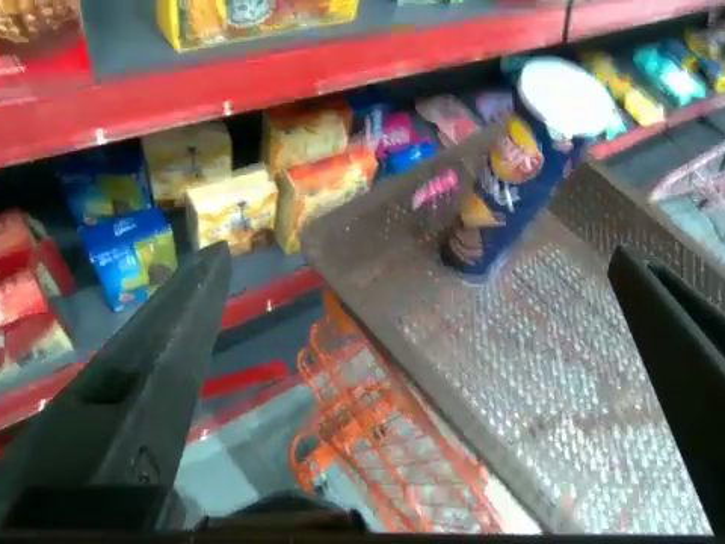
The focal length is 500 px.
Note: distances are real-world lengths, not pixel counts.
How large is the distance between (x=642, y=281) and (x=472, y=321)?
0.395m

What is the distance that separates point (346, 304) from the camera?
395 mm

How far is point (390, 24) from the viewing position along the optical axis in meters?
0.476

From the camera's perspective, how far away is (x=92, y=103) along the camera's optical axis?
1.168 feet

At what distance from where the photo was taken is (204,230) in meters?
0.668

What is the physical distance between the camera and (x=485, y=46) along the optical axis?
55.7 centimetres

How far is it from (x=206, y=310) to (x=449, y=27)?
19.34 inches

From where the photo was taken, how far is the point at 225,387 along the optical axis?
1.024 metres

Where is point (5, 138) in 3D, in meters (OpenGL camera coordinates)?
(-0.234, 0.088, -0.338)

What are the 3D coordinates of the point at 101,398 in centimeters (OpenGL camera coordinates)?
(-4.2, -2.0, -8.2)

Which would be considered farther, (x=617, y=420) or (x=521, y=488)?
(x=617, y=420)

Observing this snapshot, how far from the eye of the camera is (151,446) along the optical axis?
0.083 metres

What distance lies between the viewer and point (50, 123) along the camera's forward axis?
1.141 ft

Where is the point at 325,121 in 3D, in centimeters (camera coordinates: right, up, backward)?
(-5.4, 22.0, -72.9)

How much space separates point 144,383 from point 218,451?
1043 mm

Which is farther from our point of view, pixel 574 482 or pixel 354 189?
pixel 354 189

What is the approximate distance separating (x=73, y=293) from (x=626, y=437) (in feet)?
2.235

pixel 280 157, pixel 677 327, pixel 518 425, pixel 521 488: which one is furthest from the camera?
pixel 280 157

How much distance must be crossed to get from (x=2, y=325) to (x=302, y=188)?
1.228ft

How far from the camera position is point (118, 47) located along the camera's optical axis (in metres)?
0.373

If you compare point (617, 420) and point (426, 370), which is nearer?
point (426, 370)

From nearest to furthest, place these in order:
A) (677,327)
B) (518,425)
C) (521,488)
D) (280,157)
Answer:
(677,327), (521,488), (518,425), (280,157)

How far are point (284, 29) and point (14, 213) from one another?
1.315ft
